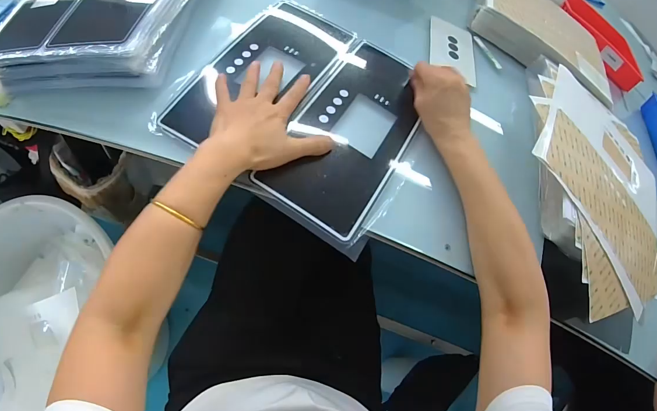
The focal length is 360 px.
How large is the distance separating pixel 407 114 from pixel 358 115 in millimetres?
68

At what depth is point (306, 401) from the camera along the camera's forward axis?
0.373 meters

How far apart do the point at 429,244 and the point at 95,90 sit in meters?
0.456

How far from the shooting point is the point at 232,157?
1.084 ft

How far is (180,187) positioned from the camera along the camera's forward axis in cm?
30.4

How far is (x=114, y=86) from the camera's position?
38.1 cm

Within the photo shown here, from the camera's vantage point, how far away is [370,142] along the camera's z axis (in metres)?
0.422

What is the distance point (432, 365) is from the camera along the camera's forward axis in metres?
0.826

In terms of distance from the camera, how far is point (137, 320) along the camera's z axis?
253 mm

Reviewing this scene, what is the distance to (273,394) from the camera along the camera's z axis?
0.378 m

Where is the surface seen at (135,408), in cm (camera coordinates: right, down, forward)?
(-14.0, 15.1, 20.7)

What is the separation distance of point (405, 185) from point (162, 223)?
0.876 feet

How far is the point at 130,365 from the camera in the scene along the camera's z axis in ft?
0.732

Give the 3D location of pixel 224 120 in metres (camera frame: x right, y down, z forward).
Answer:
(-0.106, -0.094, 0.367)

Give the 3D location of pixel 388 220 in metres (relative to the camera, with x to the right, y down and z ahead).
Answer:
(0.066, 0.015, 0.394)
